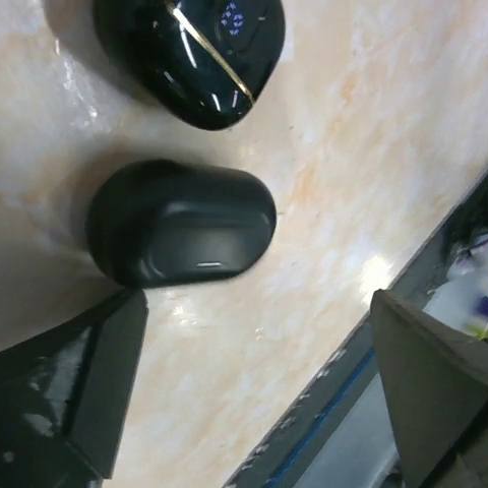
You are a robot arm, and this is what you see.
| longest extent of the black charging case seen at <182, 218> (centimeters) | 6.0 |
| the black charging case seen at <182, 218> width estimate (centimeters) | 3.6 |
